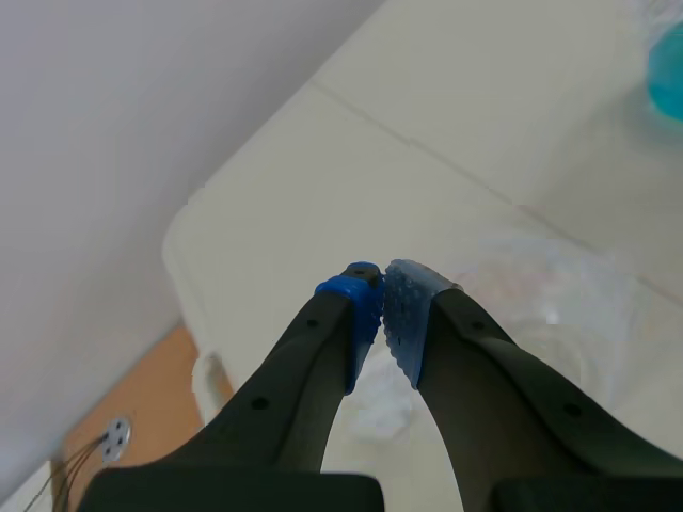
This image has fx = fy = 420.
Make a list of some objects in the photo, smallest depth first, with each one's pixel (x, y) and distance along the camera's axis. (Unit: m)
1. turquoise plastic object: [411, 287]; 0.111 m
2. turquoise plastic object: [368, 301]; 0.113 m
3. clear plastic bag: [570, 307]; 0.249 m
4. clear plastic bag: [382, 398]; 0.281 m

